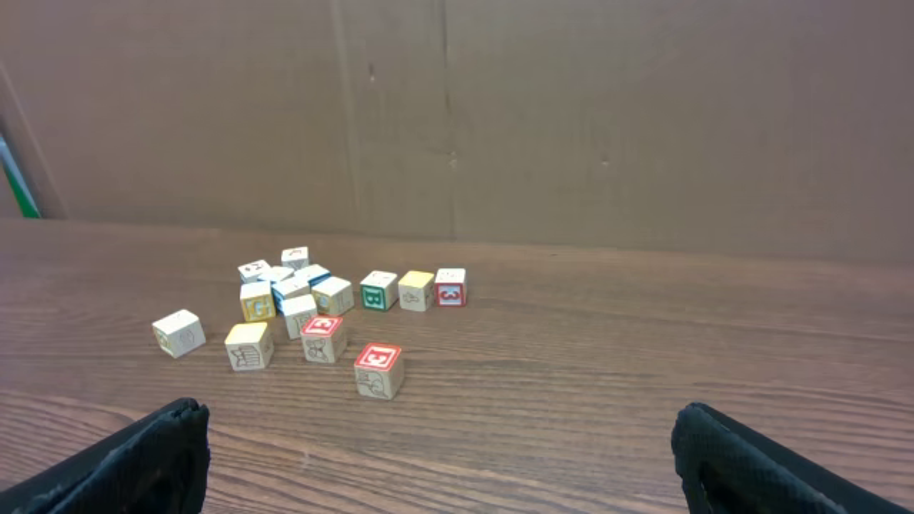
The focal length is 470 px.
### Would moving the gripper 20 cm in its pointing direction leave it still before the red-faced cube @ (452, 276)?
yes

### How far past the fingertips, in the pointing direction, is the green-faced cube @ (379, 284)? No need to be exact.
approximately 36 cm

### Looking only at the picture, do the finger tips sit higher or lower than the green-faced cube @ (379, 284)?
lower

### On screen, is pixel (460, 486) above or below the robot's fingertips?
below

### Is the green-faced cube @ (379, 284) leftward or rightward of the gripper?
left

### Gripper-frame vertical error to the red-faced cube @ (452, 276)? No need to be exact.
down by 15 cm

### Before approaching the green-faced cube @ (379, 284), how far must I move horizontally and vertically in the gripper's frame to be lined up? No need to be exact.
left by 8 cm / down by 16 cm

